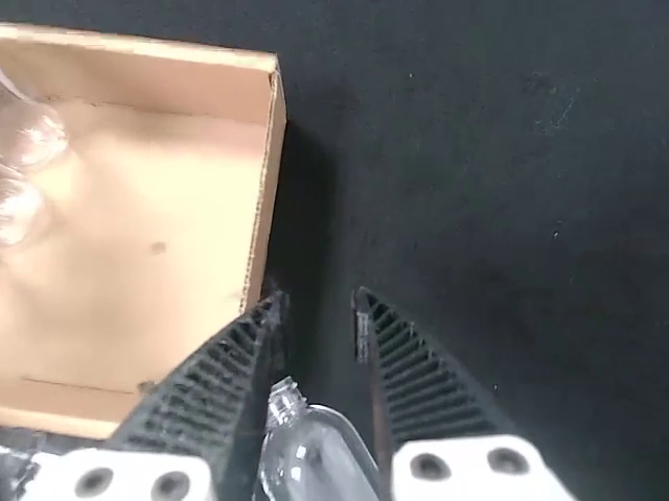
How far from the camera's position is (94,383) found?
20.9cm

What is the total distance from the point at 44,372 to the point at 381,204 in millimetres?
169

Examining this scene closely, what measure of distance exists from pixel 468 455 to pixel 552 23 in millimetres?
240

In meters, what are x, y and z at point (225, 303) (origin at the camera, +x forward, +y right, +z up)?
(0.214, -0.047, -0.027)

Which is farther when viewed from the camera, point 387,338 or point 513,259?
point 513,259

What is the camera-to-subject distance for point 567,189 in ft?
0.751

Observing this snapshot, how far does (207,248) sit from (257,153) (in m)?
0.051

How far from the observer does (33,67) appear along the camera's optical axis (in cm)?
20.7

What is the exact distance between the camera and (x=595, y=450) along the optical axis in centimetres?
21.2

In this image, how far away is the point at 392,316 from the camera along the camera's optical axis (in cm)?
12.1

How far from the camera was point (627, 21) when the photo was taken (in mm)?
248

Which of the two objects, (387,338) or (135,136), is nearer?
(387,338)

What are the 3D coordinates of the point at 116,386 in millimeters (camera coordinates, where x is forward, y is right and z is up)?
(208, -93, -62)

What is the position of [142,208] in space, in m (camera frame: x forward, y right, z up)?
(0.224, -0.088, 0.017)

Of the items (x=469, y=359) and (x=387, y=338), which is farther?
(x=469, y=359)

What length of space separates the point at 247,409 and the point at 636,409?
0.657 ft

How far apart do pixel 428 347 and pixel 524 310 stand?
0.422 feet

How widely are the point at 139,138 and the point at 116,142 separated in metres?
0.011

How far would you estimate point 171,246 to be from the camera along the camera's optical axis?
22.0cm

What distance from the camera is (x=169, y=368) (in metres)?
0.210

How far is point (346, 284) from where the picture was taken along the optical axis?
22.0cm
